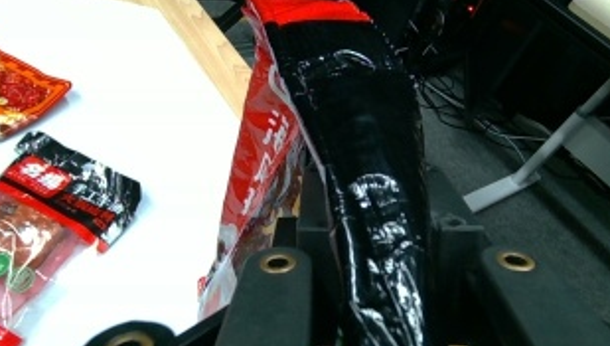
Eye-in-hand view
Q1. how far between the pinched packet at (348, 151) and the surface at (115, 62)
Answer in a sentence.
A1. The surface at (115, 62) lies at a distance from the pinched packet at (348, 151) of about 19.3 in.

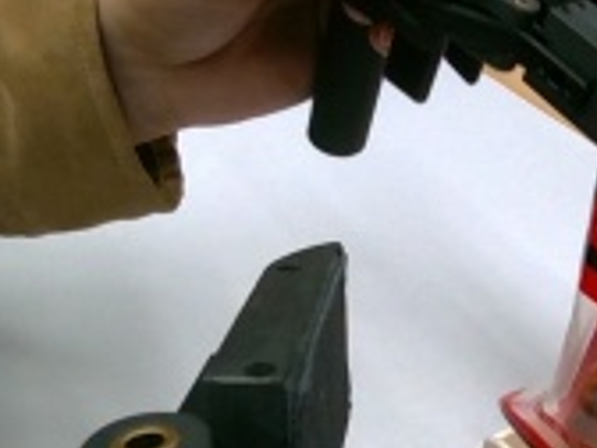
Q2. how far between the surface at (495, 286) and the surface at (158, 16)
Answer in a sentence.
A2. The surface at (158, 16) lies at a distance from the surface at (495, 286) of about 11.1 in.

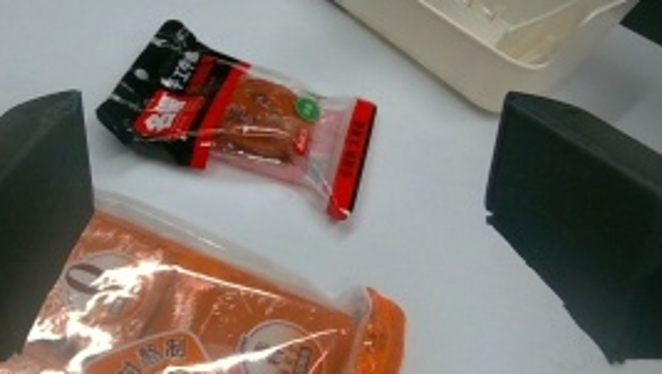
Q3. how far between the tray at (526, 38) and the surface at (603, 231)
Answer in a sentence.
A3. The surface at (603, 231) lies at a distance from the tray at (526, 38) of about 13.5 in.

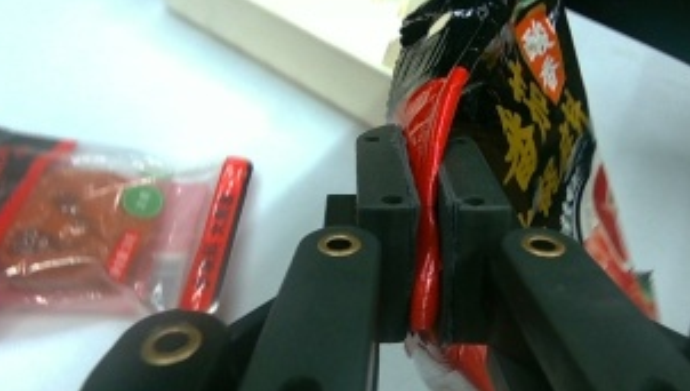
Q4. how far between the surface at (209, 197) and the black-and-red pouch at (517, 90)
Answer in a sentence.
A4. The black-and-red pouch at (517, 90) lies at a distance from the surface at (209, 197) of about 6.6 in.

